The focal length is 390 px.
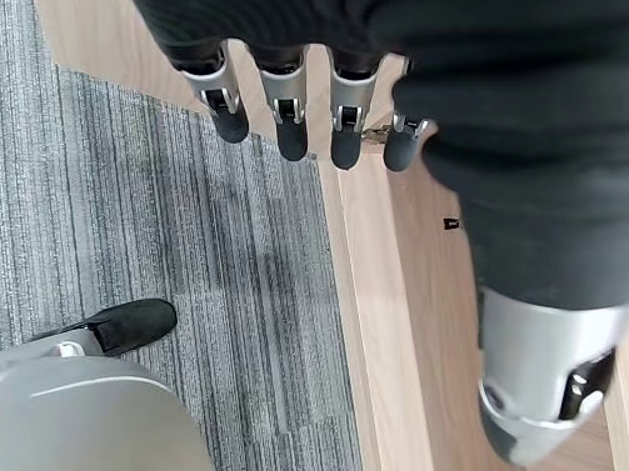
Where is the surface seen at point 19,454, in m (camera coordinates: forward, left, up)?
(0.124, 0.095, -0.071)

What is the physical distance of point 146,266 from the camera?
1.871ft

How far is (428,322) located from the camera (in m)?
0.697

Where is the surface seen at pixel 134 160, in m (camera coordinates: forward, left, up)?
(0.588, 0.265, 0.110)

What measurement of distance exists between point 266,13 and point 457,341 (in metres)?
0.739

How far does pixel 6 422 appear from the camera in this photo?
0.459 ft

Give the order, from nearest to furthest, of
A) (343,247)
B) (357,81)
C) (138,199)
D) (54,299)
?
1. (357,81)
2. (54,299)
3. (138,199)
4. (343,247)

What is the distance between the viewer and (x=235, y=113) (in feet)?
0.506

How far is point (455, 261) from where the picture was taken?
74.4 centimetres

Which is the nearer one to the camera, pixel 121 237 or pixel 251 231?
pixel 121 237

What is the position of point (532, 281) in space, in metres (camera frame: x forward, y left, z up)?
(0.059, -0.033, -0.007)

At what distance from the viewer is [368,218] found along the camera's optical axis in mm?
681

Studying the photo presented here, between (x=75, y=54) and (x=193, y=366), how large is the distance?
0.440 metres

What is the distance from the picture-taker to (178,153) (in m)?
0.619

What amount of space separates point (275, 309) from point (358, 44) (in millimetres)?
598

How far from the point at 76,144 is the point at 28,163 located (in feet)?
0.211

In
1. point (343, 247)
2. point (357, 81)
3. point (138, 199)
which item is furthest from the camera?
point (343, 247)

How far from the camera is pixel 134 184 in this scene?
0.582 meters

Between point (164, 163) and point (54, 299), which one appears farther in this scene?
point (164, 163)

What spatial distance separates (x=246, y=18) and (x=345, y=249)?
59.8 cm

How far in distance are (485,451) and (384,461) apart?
0.725 ft

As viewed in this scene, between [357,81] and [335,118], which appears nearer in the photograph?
[357,81]

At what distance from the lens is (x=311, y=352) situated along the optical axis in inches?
26.14
